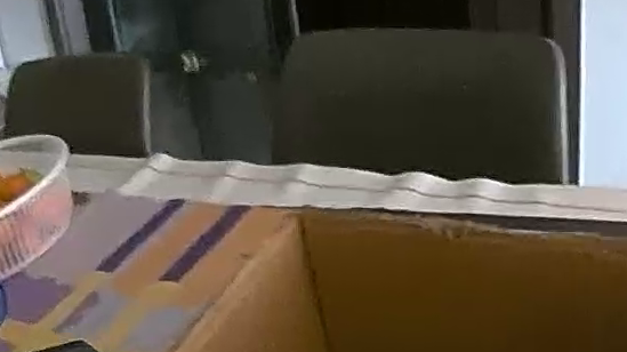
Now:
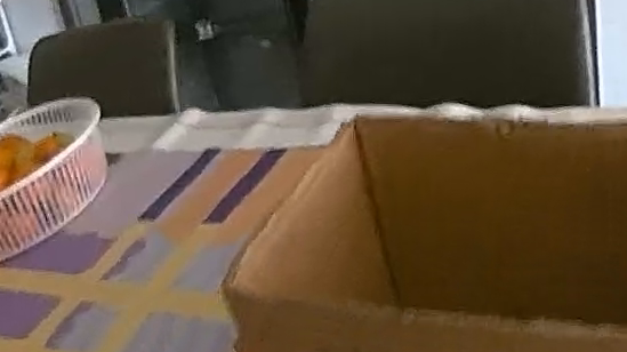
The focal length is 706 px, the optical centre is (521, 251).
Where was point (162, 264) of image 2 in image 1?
[114, 320]
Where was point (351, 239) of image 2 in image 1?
[290, 332]
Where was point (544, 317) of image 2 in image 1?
out of view
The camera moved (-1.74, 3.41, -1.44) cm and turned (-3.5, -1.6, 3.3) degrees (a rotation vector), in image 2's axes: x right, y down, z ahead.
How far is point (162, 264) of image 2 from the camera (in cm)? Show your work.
In image 1: (114, 320)
Lens distortion: too large to triangulate
Estimated depth ≈ 54.9 cm
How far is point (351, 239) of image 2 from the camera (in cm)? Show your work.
In image 1: (290, 332)
Lens distortion: too large to triangulate
Estimated depth ≈ 38.0 cm
